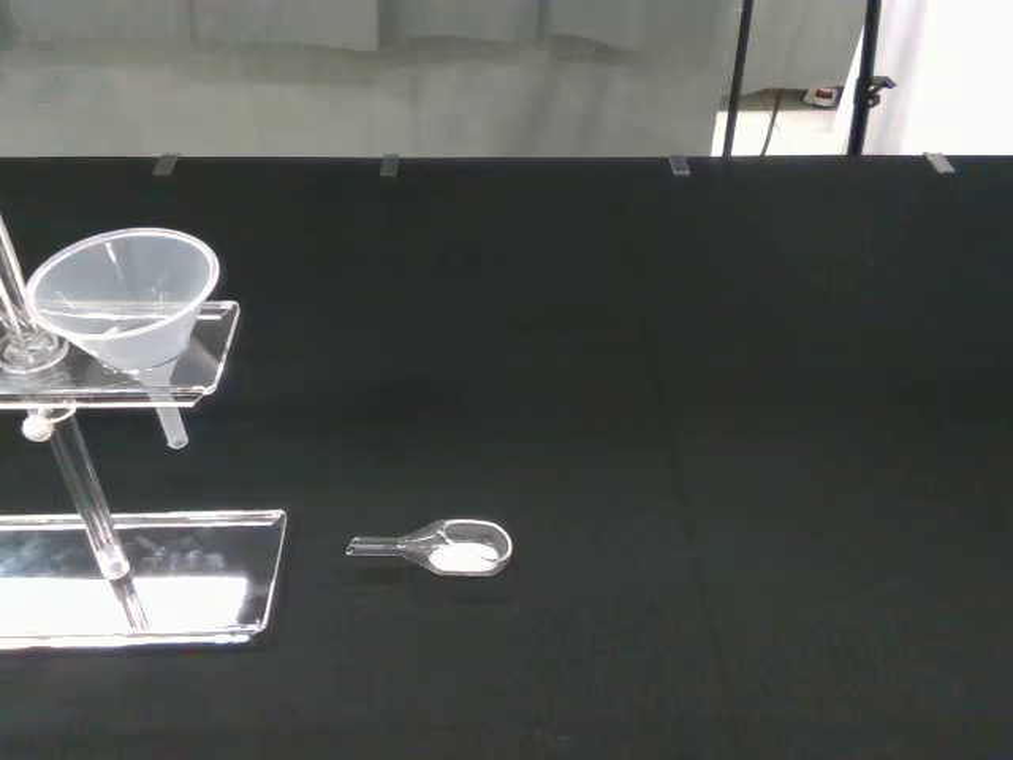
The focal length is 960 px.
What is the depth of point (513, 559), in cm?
62.6
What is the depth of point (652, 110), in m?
1.387
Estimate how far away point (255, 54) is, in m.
1.315
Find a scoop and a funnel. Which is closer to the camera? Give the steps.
Scoop: at (447, 548), depth: about 62.6 cm
Funnel: at (125, 303), depth: about 50.4 cm
Compare the depths: 50.4 < 62.6
Answer: funnel
